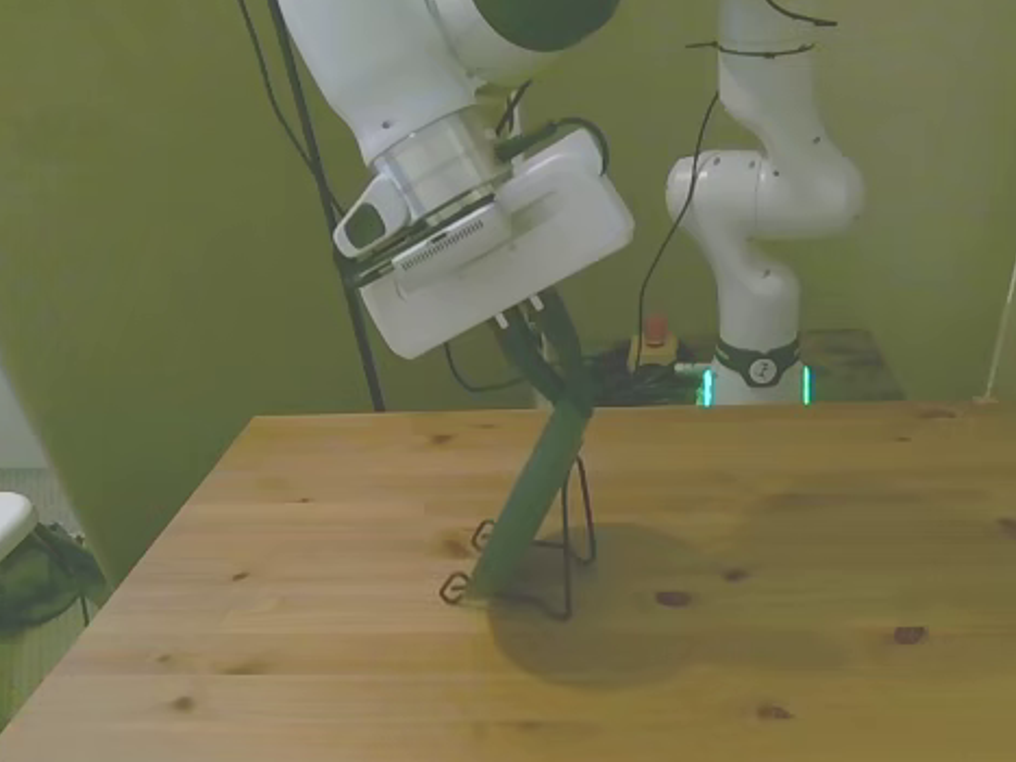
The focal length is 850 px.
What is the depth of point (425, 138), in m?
0.534
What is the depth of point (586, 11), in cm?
52.1
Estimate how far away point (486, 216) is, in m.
0.572
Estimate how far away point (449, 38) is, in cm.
55.9
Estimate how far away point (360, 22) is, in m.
0.510
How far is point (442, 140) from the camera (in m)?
0.537
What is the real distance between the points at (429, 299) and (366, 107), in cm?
13.0
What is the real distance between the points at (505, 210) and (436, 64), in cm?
9.7
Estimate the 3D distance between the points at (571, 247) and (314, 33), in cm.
19.9
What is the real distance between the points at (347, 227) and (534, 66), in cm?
16.7
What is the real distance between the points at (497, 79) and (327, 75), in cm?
11.5
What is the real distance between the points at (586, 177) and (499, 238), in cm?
7.4
